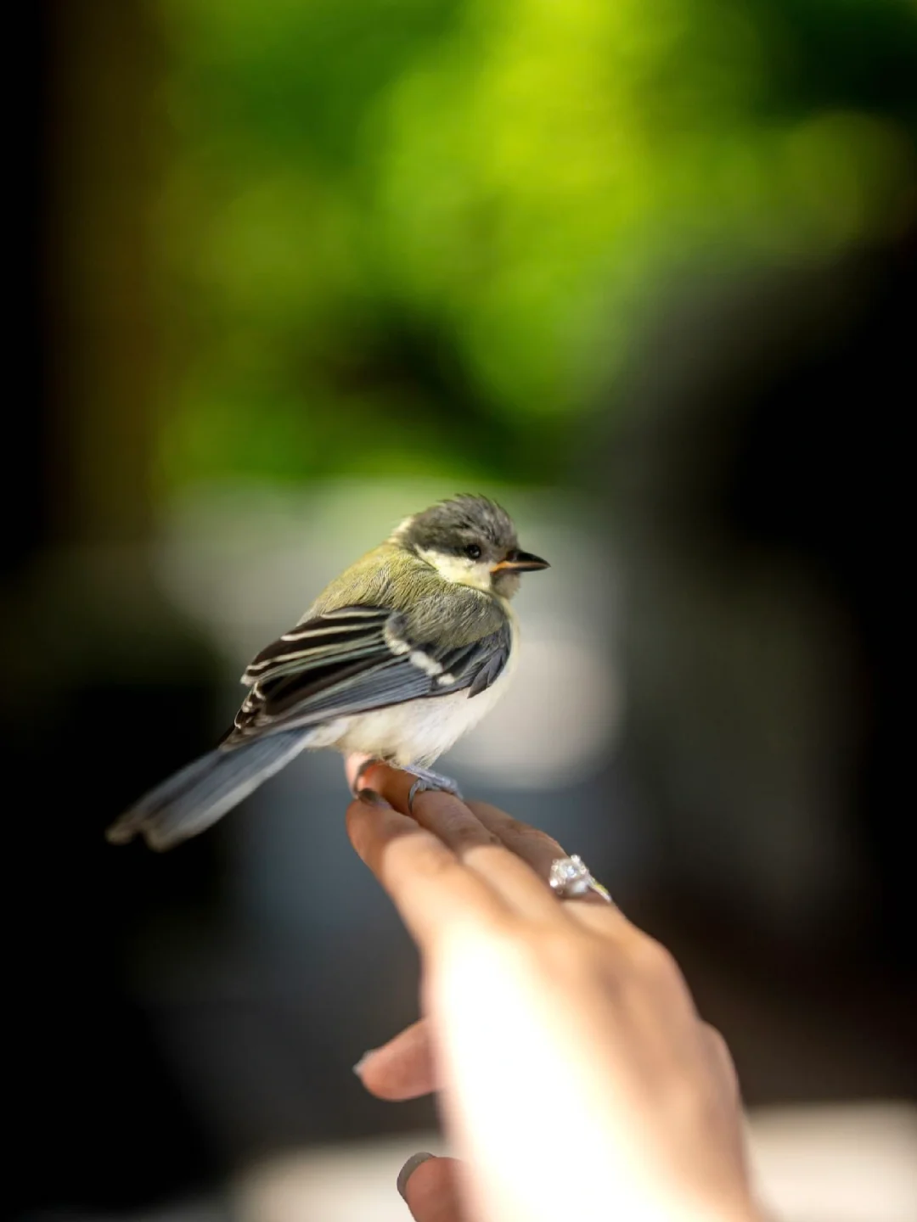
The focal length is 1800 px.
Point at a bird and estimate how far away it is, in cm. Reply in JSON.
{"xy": [367, 669], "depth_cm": 38.6}
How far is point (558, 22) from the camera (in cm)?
53.9
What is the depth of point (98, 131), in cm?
49.9
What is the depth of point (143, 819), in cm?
31.6
